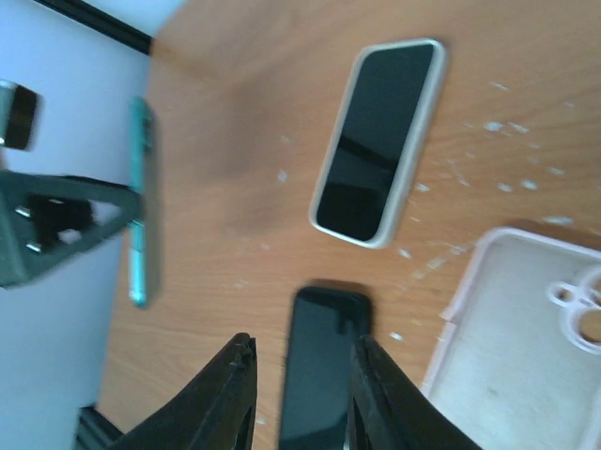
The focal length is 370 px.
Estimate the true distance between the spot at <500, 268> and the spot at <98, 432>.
63.7cm
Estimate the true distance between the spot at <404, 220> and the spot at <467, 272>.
5.6cm
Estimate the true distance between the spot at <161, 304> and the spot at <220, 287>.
14.2cm
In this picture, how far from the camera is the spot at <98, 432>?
56.8cm
